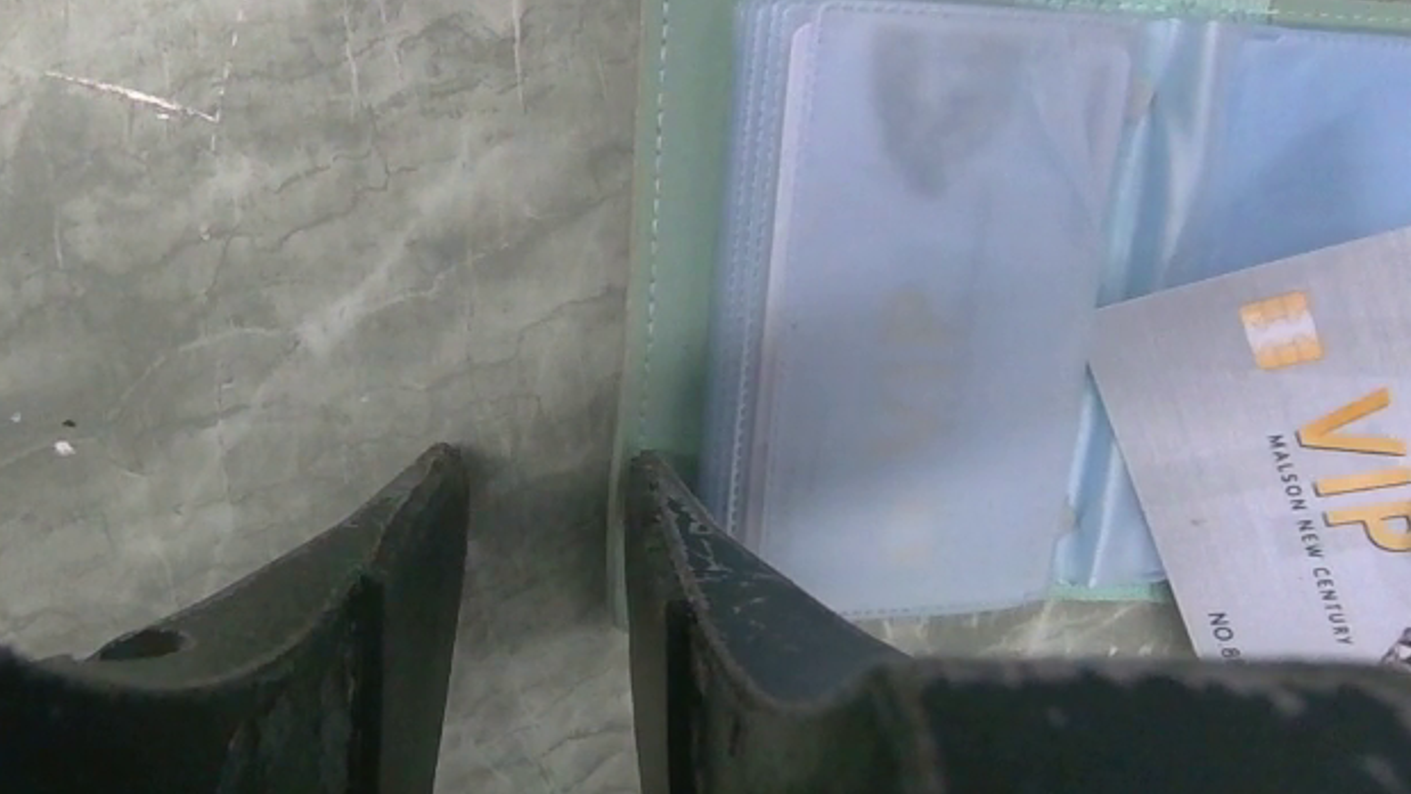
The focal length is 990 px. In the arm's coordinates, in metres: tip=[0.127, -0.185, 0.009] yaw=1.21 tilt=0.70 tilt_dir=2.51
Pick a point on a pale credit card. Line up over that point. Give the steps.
Pale credit card: pixel (1327, 379)
Going straight down, the gripper lands at: (536, 456)
Gap right in the picture ≈ 0.117 m
Gap up in the picture ≈ 0.014 m
Picture right, in the arm's axes = (cos(yaw), sin(yaw)) = (cos(1.21), sin(1.21)) = (0.353, 0.936)
Picture up, in the arm's axes = (-sin(yaw), cos(yaw)) = (-0.936, 0.353)
Move = gap right × picture right + gap up × picture up = 0.117 × (0.353, 0.936) + 0.014 × (-0.936, 0.353) = (0.028, 0.114) m
New position = tip + move = (0.127, -0.185) + (0.028, 0.114) = (0.155, -0.071) m
Length of the move = √(0.028² + 0.114²) = 0.117 m
Already lined up (within 0.02 m)? 0.117 ≥ 0.02, so no
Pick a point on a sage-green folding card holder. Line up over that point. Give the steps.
Sage-green folding card holder: pixel (1006, 151)
Going straight down, the gripper lands at: (536, 456)
Gap right in the picture ≈ 0.067 m
Gap up in the picture ≈ 0.048 m
Picture right, in the arm's axes = (cos(yaw), sin(yaw)) = (cos(1.21), sin(1.21)) = (0.353, 0.936)
Picture up, in the arm's axes = (-sin(yaw), cos(yaw)) = (-0.936, 0.353)
Move = gap right × picture right + gap up × picture up = 0.067 × (0.353, 0.936) + 0.048 × (-0.936, 0.353) = (-0.021, 0.080) m
New position = tip + move = (0.127, -0.185) + (-0.021, 0.080) = (0.106, -0.105) m
Length of the move = √((-0.021)² + 0.080²) = 0.083 m
Already lined up (within 0.02 m)? 0.083 ≥ 0.02, so no
